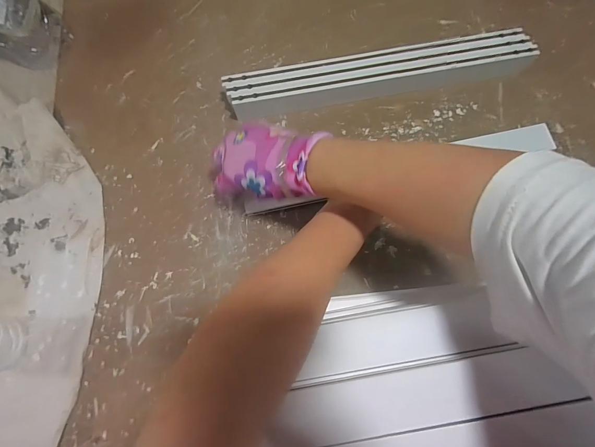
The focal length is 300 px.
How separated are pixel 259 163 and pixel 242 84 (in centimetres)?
18.1

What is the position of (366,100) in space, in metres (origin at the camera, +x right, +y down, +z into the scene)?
(0.104, -0.185, 0.455)

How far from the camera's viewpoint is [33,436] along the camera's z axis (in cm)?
35.1

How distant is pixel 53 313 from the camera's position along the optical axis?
0.387 m

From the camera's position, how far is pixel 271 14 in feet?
1.597

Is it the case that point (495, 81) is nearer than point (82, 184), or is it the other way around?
point (82, 184)

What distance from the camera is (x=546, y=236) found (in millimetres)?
160

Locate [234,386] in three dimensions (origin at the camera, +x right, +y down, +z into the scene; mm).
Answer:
(-35, 89, 166)

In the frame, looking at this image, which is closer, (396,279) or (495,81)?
(396,279)

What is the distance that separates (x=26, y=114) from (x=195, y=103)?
0.254 meters

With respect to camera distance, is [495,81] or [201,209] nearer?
[201,209]

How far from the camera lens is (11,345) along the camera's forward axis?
361mm

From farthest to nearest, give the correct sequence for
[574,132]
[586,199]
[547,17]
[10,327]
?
[547,17] > [574,132] > [10,327] > [586,199]

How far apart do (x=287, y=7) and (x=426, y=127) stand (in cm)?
29.7

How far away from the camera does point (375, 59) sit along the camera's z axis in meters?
0.434

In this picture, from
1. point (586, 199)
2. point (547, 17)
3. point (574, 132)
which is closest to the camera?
point (586, 199)

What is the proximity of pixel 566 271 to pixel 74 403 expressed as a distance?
0.487 metres

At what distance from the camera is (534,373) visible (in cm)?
22.6

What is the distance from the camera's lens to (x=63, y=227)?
0.410 metres

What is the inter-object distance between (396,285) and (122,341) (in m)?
0.354

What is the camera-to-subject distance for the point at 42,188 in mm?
422

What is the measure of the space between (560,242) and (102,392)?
0.466 metres

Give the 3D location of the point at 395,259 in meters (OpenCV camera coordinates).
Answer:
(0.129, 0.048, 0.398)
